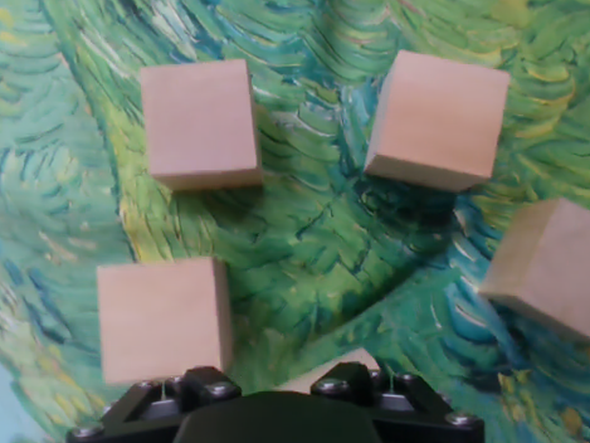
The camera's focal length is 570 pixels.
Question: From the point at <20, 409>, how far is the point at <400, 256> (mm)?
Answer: 246

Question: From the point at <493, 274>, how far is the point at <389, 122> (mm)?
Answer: 112

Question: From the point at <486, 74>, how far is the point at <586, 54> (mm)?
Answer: 107

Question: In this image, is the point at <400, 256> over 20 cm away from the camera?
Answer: yes

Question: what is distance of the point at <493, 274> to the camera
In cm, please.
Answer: 33.6

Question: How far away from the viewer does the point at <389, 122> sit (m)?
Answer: 0.300

